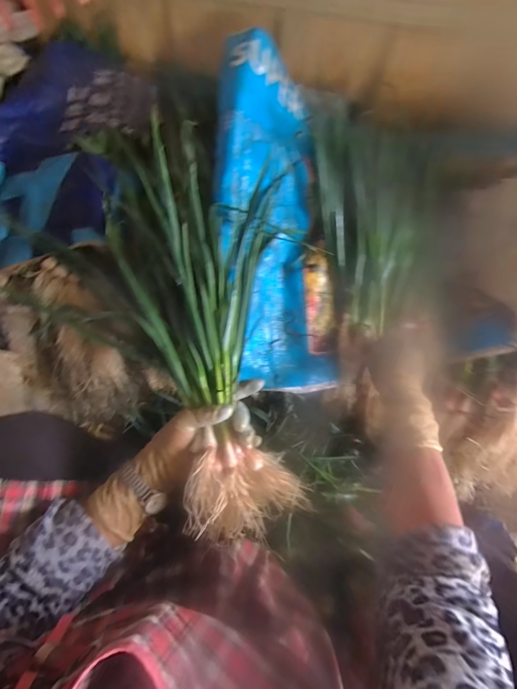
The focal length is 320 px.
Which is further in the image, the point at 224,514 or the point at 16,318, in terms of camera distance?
the point at 16,318

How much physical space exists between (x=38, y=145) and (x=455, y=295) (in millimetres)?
754

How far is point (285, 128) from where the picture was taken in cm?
53.8

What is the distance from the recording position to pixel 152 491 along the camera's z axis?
0.343 meters

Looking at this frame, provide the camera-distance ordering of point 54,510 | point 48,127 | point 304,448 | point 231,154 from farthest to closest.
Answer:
point 48,127 → point 304,448 → point 231,154 → point 54,510

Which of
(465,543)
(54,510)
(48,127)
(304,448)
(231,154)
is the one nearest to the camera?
(465,543)

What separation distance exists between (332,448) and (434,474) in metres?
0.241

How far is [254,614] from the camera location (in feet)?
1.135

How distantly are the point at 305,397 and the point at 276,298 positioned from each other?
0.602 ft

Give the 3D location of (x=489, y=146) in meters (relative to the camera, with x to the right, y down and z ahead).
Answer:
(0.360, -0.308, 0.501)

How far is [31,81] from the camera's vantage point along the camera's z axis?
2.054ft

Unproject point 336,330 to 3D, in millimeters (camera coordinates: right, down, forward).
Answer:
(125, -22, 516)

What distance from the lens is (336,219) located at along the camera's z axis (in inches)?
19.14

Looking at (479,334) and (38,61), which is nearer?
(479,334)

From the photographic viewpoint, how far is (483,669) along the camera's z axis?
0.192 meters

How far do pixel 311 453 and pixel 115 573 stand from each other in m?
0.311

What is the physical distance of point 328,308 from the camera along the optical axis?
51.3 centimetres

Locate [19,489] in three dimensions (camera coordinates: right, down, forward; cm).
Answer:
(-25.1, 15.2, 33.9)

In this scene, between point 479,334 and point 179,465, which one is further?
point 479,334

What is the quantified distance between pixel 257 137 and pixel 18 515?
576mm

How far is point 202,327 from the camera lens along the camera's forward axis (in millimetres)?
373

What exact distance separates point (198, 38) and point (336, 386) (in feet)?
2.391

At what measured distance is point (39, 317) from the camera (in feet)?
1.538
